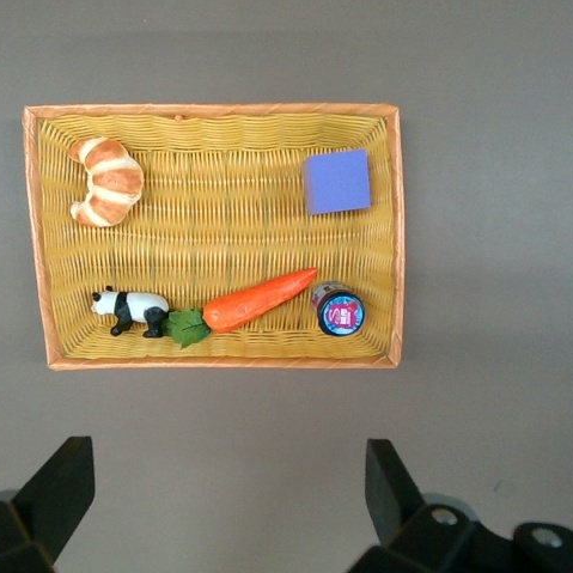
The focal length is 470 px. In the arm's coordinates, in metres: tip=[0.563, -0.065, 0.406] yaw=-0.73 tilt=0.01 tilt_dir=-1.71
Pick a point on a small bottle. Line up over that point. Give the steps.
Small bottle: pixel (339, 306)
Where the gripper would land: (248, 315)
Offset right in the picture ~ 0.094 m
Offset up in the picture ~ 0.015 m
Picture right, in the arm's axes = (cos(yaw), sin(yaw)) = (cos(-0.73), sin(-0.73)) = (0.745, -0.667)
Picture up, in the arm's axes = (-sin(yaw), cos(yaw)) = (0.667, 0.745)
Move = offset right * picture right + offset up * picture up = 0.094 * (0.745, -0.667) + 0.015 * (0.667, 0.745) = (0.080, -0.052) m
Target = tip + move = (0.563, -0.065) + (0.080, -0.052) = (0.643, -0.117) m
Distance to move = sqrt(0.080**2 + (-0.052)**2) = 0.095 m
Already lined up (within 0.02 m)? 0.095 >= 0.02, so no
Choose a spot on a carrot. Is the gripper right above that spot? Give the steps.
Carrot: pixel (226, 312)
Where the gripper would land: (248, 315)
Offset right in the picture ~ -0.025 m
Offset up in the picture ~ 0.004 m
Picture right, in the arm's axes = (cos(yaw), sin(yaw)) = (cos(-0.73), sin(-0.73)) = (0.745, -0.667)
Picture up, in the arm's axes = (-sin(yaw), cos(yaw)) = (0.667, 0.745)
Move = offset right * picture right + offset up * picture up = -0.025 * (0.745, -0.667) + 0.004 * (0.667, 0.745) = (-0.016, 0.020) m
Target = tip + move = (0.563, -0.065) + (-0.016, 0.020) = (0.547, -0.045) m
Distance to move = sqrt((-0.016)**2 + 0.020**2) = 0.026 m
Lined up (within 0.02 m)? 0.026 >= 0.02, so no
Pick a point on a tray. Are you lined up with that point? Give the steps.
Tray: pixel (219, 225)
Where the gripper would land: (248, 315)
Offset right in the picture ~ -0.033 m
Offset up in the picture ~ 0.105 m
Picture right, in the arm's axes = (cos(yaw), sin(yaw)) = (cos(-0.73), sin(-0.73)) = (0.745, -0.667)
Picture up, in the arm's axes = (-sin(yaw), cos(yaw)) = (0.667, 0.745)
Move = offset right * picture right + offset up * picture up = -0.033 * (0.745, -0.667) + 0.105 * (0.667, 0.745) = (0.045, 0.100) m
Target = tip + move = (0.563, -0.065) + (0.045, 0.100) = (0.608, 0.035) m
Distance to move = sqrt(0.045**2 + 0.100**2) = 0.110 m
Lined up (within 0.02 m)? 0.110 >= 0.02, so no
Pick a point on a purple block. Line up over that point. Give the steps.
Purple block: pixel (335, 177)
Where the gripper would land: (248, 315)
Offset right in the picture ~ 0.095 m
Offset up in the picture ~ 0.148 m
Picture right, in the arm's axes = (cos(yaw), sin(yaw)) = (cos(-0.73), sin(-0.73)) = (0.745, -0.667)
Picture up, in the arm's axes = (-sin(yaw), cos(yaw)) = (0.667, 0.745)
Move = offset right * picture right + offset up * picture up = 0.095 * (0.745, -0.667) + 0.148 * (0.667, 0.745) = (0.169, 0.047) m
Target = tip + move = (0.563, -0.065) + (0.169, 0.047) = (0.732, -0.018) m
Distance to move = sqrt(0.169**2 + 0.047**2) = 0.175 m
Already lined up (within 0.02 m)? 0.175 >= 0.02, so no
